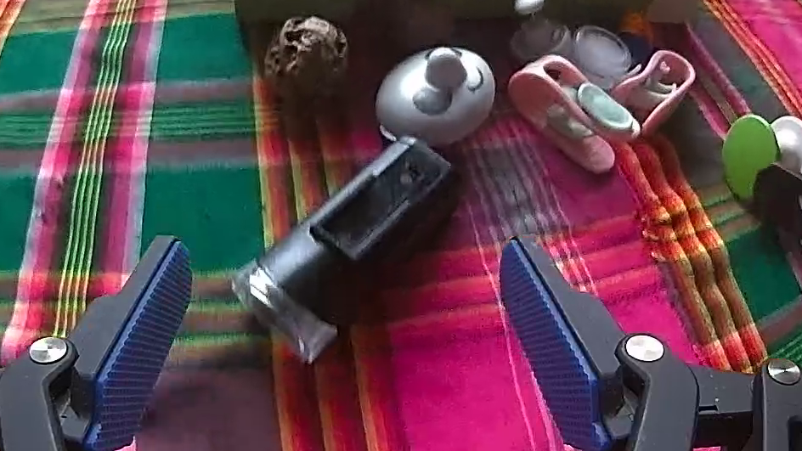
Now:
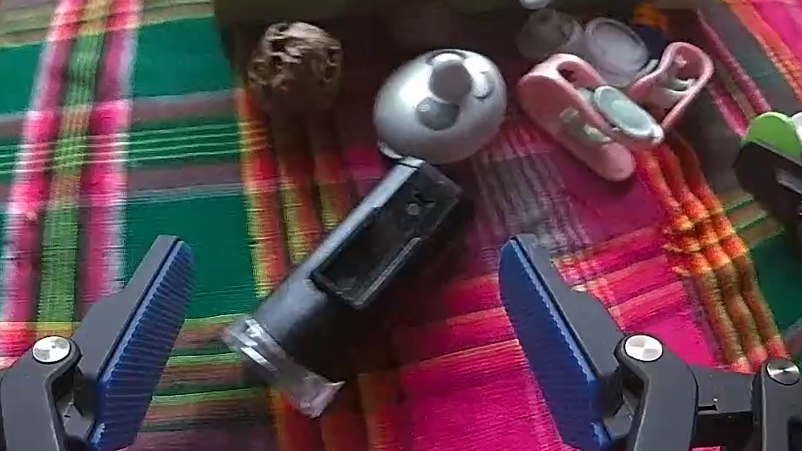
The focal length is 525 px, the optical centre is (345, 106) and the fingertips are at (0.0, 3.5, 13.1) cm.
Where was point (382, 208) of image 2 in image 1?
[378, 176]
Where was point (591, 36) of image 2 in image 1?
[579, 42]
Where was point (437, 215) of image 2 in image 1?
[427, 184]
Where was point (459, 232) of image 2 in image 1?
[447, 202]
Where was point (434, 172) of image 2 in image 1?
[426, 149]
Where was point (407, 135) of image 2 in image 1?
[404, 119]
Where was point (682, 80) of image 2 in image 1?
[666, 84]
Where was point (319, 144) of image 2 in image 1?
[325, 126]
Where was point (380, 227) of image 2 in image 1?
[375, 193]
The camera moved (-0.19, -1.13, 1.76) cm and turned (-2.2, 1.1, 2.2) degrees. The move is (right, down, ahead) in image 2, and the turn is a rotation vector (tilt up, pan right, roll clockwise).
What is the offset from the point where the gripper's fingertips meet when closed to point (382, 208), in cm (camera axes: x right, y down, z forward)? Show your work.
In image 1: (378, 176)
Lens distortion: small
With the camera's turn undone = (378, 176) rotated by (2.2, -1.1, -2.2) degrees = (370, 154)
Disparity in y = 154 - 208 = -54 px
Pixels from centre = 154 - 106 = 48 px
Depth = (focal length * move down - pixels from centre * move ahead) / disparity = (525 * (-1.13) - 48 * 1.76) / (-54) = (-593.25 - 84.48) / (-54) = -677.73 / (-54) = 12.6 cm
Right of the camera = (x - centre x) * depth / focal length = (382 - 345) * 12.6 / 525 = 0.9 cm
Down from the camera = (y - centre y) * depth / focal length = (208 - 106) * 12.6 / 525 = 2.4 cm
Offset = (right, down, depth) - fingertips = (0.9, 2.4, 12.6) - (0.0, 3.5, 13.1) = (0.9, -1.1, -0.5) cm
Would closing now pinch that exact spot? maybe
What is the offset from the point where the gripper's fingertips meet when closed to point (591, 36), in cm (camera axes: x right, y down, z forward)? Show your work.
In image 1: (579, 42)
Lens distortion: noticeable, but triangulation still works here
With the camera's turn undone = (579, 42) rotated by (2.2, -1.1, -2.2) degrees = (565, 13)
Disparity in x = 565 - 591 = -26 px
Pixels from centre = 565 - 345 = 220 px
Depth = (focal length * move right - pixels from centre * move ahead) / disparity = (525 * (-0.19) - 220 * 1.76) / (-26) = (-99.75 - 387.2) / (-26) = -486.95 / (-26) = 18.7 cm
Right of the camera ≈ 9.6 cm
Down from the camera ≈ -2.7 cm
Offset = (right, down, depth) - fingertips = (9.6, -2.7, 18.7) - (0.0, 3.5, 13.1) = (9.6, -6.2, 5.6) cm
Would closing now pinch that exact spot? no
